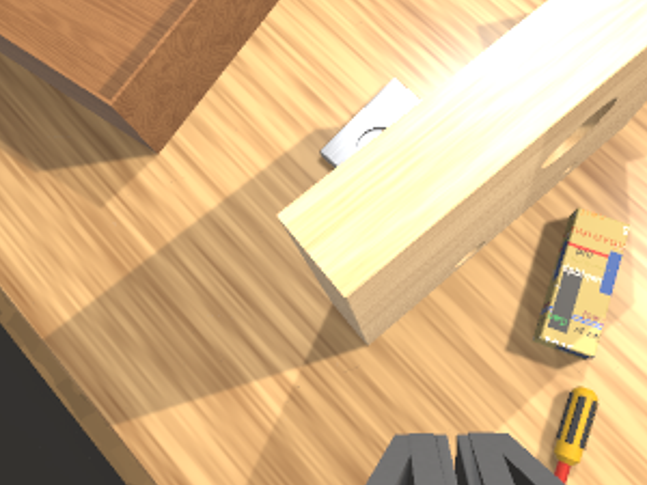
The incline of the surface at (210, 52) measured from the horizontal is 90°.
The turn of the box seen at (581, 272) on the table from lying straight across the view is 69°.
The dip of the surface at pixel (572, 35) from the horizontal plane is 0°.
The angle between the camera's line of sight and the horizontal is 76°.
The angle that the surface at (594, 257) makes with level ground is 0°.
